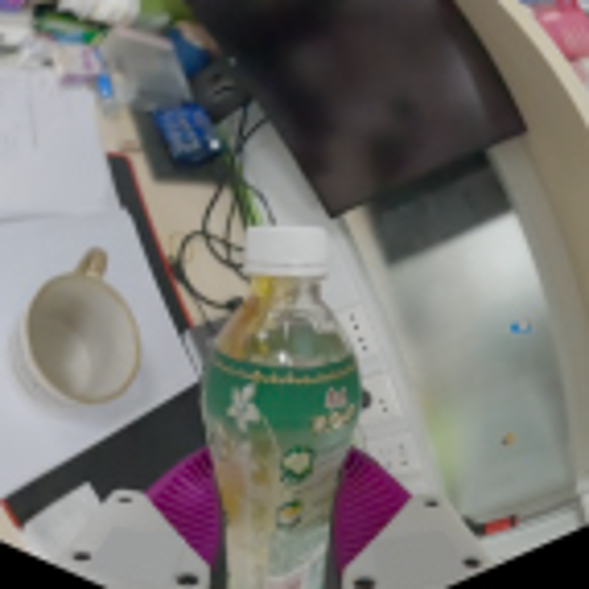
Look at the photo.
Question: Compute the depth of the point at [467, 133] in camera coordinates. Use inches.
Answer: The point at [467, 133] sits about 15.5 inches away.

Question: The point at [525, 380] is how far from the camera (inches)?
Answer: The point at [525, 380] sits about 18.9 inches away.

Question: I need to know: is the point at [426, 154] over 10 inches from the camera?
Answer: Yep

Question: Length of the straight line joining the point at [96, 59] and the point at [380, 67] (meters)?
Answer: 0.386 meters or so.

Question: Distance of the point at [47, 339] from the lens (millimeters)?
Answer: About 229 millimeters from the camera.

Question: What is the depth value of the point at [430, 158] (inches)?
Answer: Estimated at 16.7 inches.

